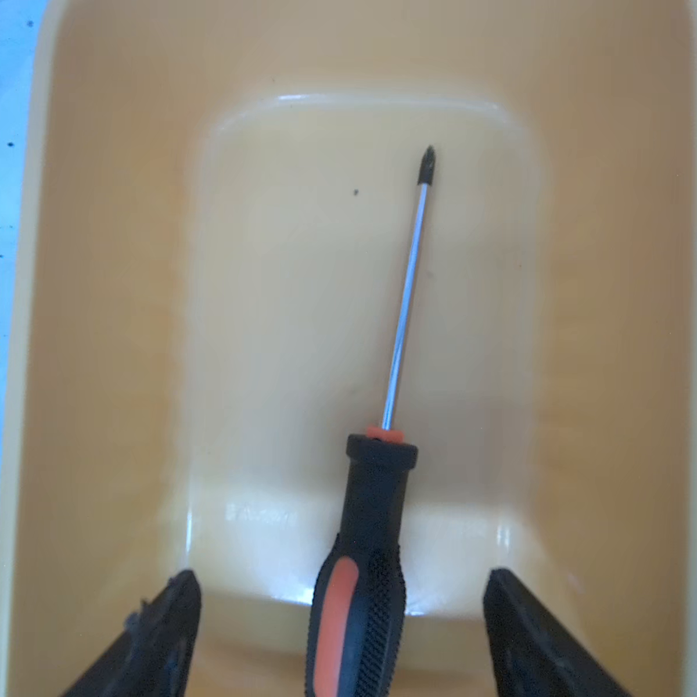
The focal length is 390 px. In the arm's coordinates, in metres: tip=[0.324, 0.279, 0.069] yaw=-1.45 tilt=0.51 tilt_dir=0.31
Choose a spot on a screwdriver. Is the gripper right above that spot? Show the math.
Screwdriver: pixel (376, 513)
Where the gripper would land: (360, 519)
Gap right in the image ~ 0.005 m
Gap up in the image ~ 0.002 m
Image right, in the arm's axes = (cos(yaw), sin(yaw)) = (cos(-1.45), sin(-1.45)) = (0.121, -0.993)
Image up, in the arm's axes = (-sin(yaw), cos(yaw)) = (0.993, 0.121)
Move = gap right * image right + gap up * image up = 0.005 * (0.121, -0.993) + 0.002 * (0.993, 0.121) = (0.003, -0.005) m
New position = tip + move = (0.324, 0.279) + (0.003, -0.005) = (0.327, 0.274) m
Length of the move = sqrt(0.003**2 + (-0.005)**2) = 0.006 m
Lined up (within 0.02 m)? 0.006 < 0.02, so yes
